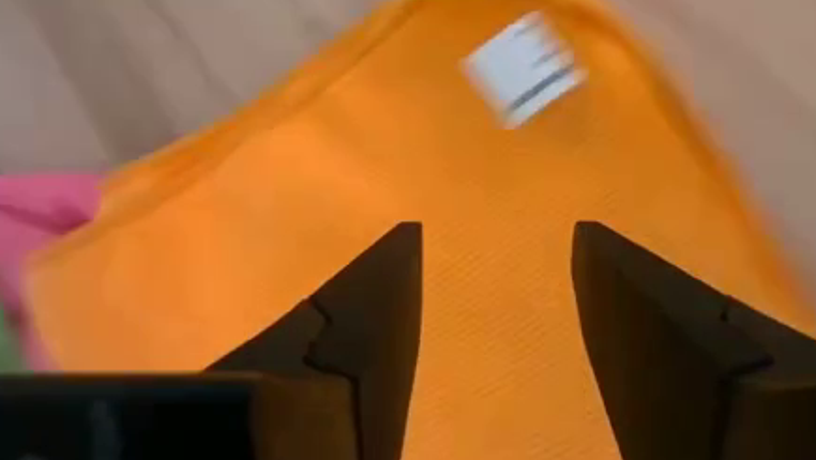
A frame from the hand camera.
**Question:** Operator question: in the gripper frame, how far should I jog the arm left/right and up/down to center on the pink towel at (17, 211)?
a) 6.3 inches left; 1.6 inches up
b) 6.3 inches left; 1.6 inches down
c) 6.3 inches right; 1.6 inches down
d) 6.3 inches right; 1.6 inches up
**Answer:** b

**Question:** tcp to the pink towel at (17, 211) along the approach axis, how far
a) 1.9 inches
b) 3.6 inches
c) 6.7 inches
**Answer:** b

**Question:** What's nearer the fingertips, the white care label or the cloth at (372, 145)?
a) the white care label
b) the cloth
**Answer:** a

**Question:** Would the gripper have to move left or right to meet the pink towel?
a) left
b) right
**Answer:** a

